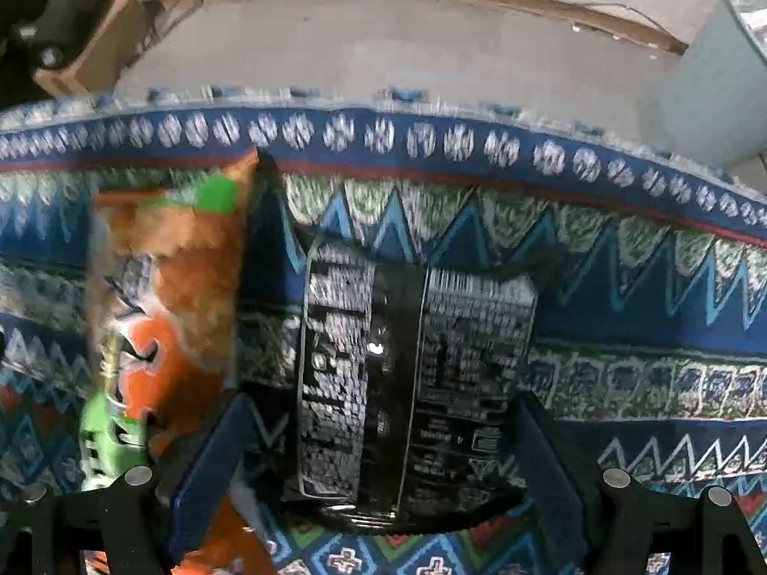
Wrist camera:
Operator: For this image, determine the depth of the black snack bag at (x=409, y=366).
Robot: About 10.5 centimetres
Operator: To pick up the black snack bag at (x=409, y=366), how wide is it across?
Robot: About 6.1 centimetres
